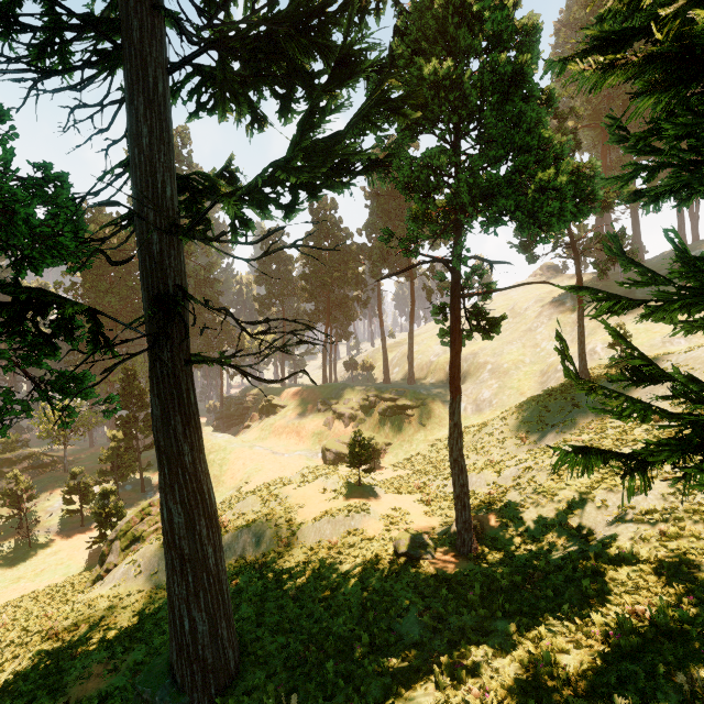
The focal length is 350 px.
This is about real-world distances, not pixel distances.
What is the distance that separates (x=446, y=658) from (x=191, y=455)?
343 inches

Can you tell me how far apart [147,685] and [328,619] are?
5.67m

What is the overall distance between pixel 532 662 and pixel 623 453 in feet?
24.2

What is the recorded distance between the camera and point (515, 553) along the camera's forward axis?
13.2 meters

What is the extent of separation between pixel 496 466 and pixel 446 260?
14856 mm

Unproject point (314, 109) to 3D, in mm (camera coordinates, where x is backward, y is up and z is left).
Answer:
(-12266, 8452, 1322)

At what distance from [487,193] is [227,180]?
46.3 ft

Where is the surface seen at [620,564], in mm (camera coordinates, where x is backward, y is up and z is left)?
(-10195, -6165, -7790)

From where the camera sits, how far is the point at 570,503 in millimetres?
14180

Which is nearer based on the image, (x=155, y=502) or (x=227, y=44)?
(x=227, y=44)

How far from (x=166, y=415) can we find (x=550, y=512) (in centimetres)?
1495

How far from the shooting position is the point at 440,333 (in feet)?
53.6

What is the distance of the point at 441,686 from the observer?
765 centimetres

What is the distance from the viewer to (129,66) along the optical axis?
11117 millimetres

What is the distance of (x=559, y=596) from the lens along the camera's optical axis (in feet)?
32.2

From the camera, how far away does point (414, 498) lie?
22.1m

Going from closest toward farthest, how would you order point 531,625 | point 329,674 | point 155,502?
point 531,625 → point 329,674 → point 155,502

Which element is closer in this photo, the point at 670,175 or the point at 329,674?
the point at 670,175

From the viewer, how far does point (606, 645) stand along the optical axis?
726 cm

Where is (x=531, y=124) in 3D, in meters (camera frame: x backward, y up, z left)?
(-11.32, 7.31, -5.78)

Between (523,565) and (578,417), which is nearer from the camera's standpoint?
(523,565)

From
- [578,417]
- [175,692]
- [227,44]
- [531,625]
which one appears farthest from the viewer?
[578,417]

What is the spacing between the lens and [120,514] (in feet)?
99.4
